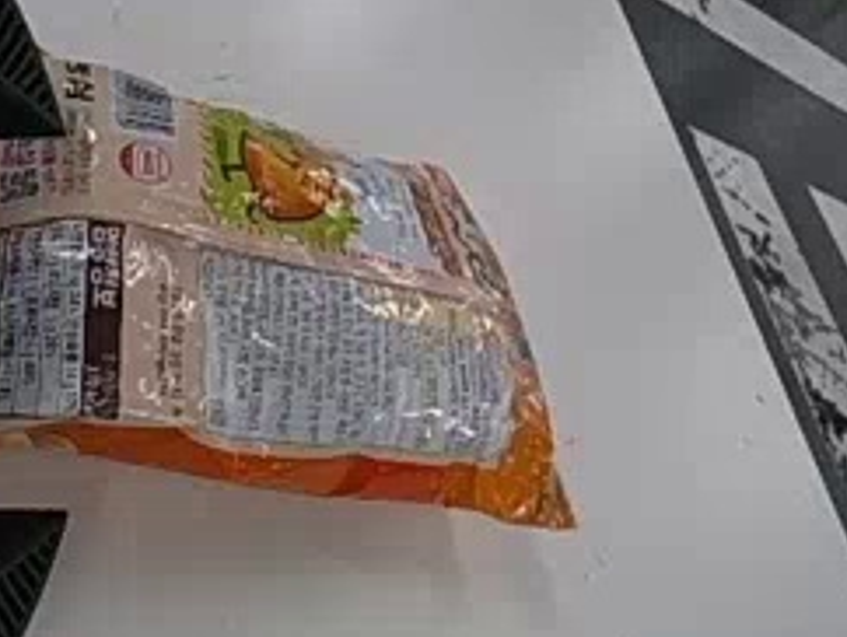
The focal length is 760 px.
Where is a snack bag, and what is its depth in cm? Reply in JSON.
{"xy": [197, 295], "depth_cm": 21.3}
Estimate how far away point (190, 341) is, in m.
0.209
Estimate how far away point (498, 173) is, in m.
0.439
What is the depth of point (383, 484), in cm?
24.5
